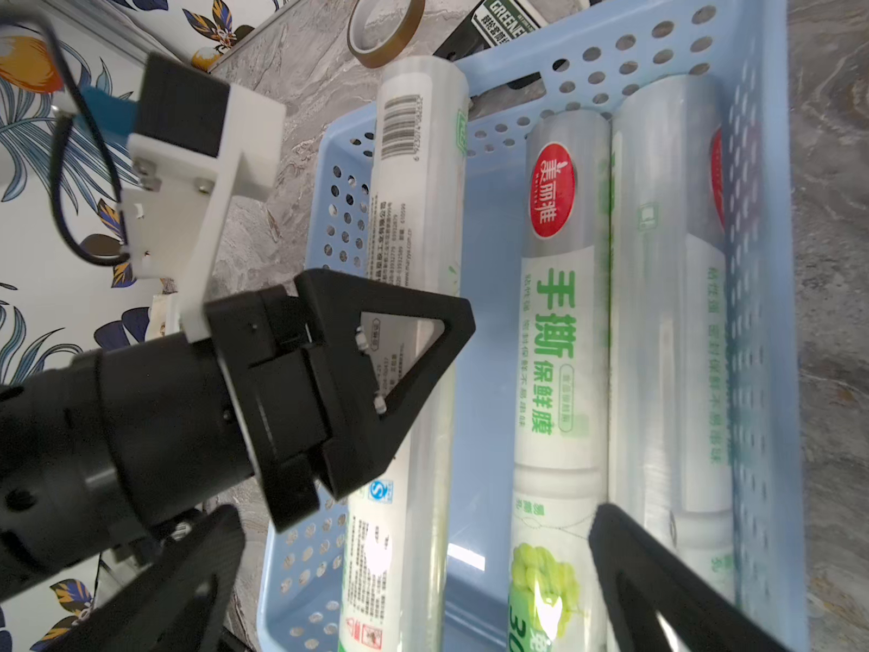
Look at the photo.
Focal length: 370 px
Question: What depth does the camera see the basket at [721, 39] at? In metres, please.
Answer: 0.168 meters

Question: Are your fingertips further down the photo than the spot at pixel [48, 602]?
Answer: no

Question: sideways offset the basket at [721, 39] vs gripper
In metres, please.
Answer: 0.136 meters right

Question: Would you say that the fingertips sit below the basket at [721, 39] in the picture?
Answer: yes

